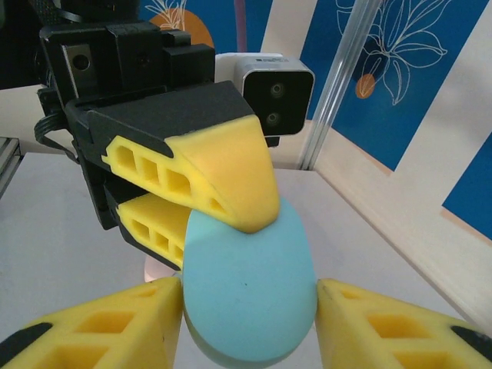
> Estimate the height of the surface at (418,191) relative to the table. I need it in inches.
Approximately 4.8 inches.
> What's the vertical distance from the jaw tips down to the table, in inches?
Approximately 10.3 inches.
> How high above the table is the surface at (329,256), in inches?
Approximately 0.0 inches.
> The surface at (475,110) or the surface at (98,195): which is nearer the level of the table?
The surface at (98,195).
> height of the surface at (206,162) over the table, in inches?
Approximately 11.6 inches.
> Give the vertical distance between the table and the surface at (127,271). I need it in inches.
Approximately 0.0 inches.
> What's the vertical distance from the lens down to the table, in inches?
Approximately 13.2 inches.
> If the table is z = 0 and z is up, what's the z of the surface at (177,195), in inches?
Approximately 11.0 inches.
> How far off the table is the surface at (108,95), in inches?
Approximately 11.6 inches.
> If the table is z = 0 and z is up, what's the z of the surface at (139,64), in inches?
Approximately 12.2 inches.
